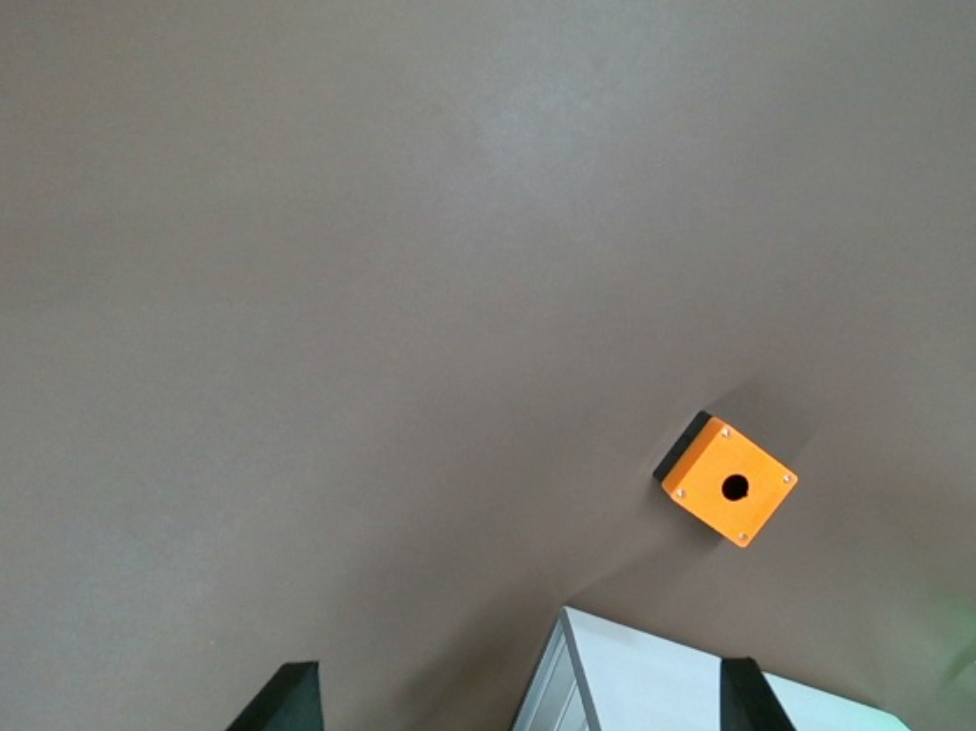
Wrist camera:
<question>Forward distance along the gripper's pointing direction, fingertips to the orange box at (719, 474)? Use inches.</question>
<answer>14 in.</answer>
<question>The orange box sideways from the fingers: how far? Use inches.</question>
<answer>5 in to the right.</answer>
